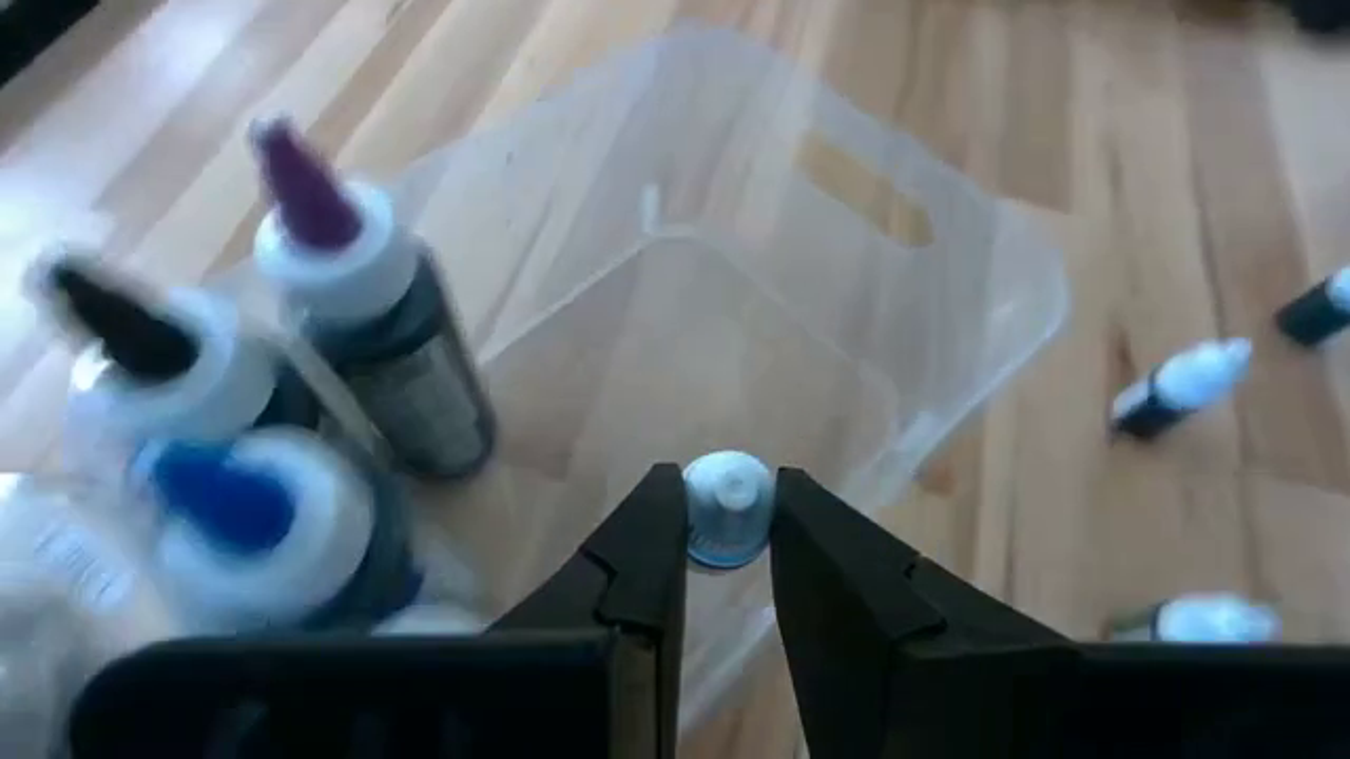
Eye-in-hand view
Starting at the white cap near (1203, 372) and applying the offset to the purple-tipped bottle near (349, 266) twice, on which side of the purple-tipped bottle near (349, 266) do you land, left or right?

Left.

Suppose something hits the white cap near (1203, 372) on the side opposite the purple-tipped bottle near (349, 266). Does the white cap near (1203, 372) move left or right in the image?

Left.

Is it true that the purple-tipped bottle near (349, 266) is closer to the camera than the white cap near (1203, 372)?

Yes.

